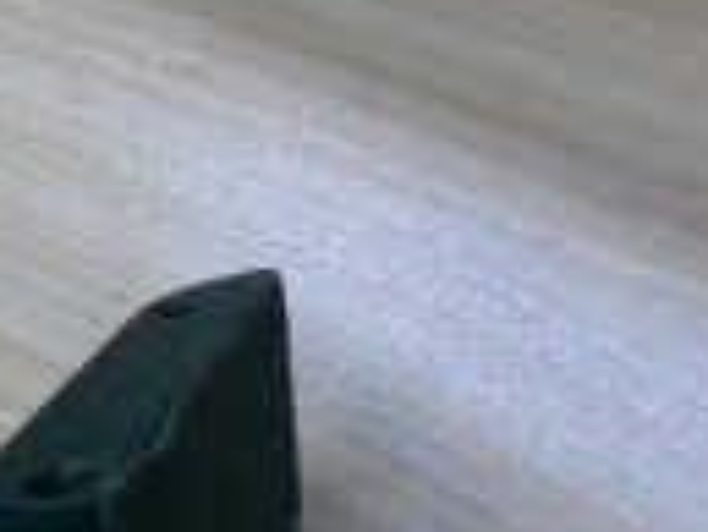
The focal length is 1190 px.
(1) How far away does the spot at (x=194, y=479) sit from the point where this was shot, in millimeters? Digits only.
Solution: 77
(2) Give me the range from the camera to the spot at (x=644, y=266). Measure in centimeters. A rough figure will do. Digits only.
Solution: 12
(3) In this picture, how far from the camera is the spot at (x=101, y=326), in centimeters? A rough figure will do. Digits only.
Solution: 12
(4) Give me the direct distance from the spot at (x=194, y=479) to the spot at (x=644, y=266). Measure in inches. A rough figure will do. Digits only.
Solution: 2
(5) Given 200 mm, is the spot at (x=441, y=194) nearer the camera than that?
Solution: Yes
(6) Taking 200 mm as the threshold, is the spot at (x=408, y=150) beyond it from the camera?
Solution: No
